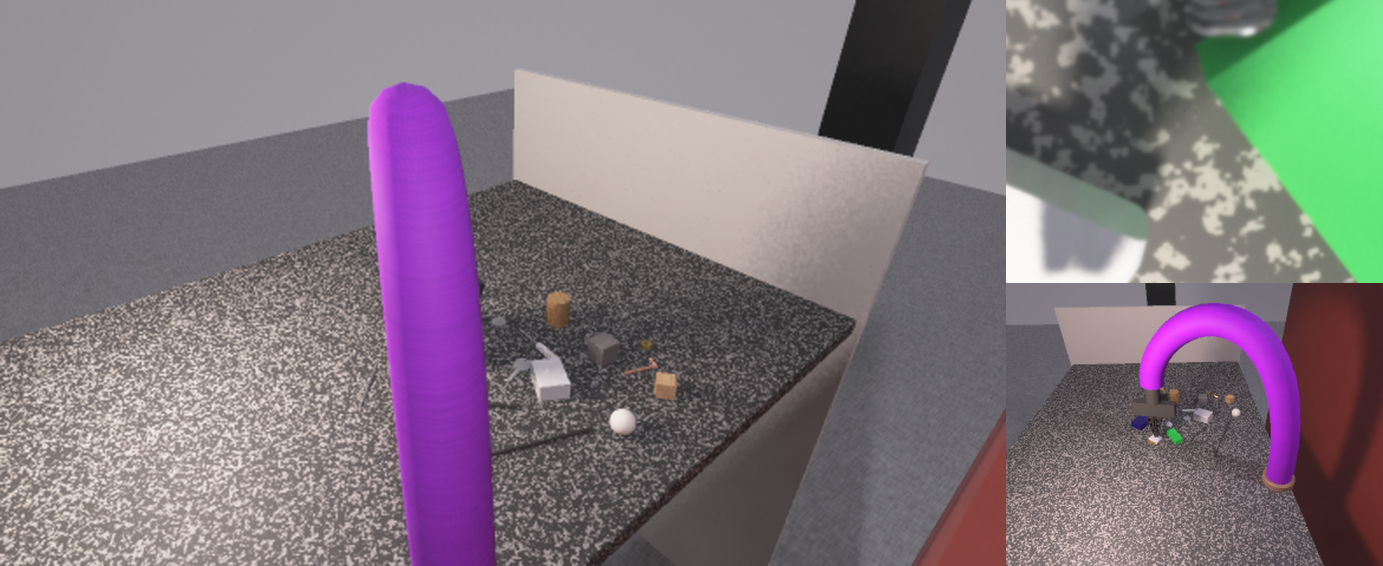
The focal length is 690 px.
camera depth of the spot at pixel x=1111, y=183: 5.1 inches
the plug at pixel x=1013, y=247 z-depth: 4.8 inches
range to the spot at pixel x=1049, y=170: 4.9 inches
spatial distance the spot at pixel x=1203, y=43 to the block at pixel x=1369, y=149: 1.3 inches
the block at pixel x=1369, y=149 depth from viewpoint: 4.5 inches
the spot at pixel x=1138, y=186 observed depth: 5.2 inches
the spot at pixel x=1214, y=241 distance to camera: 5.5 inches
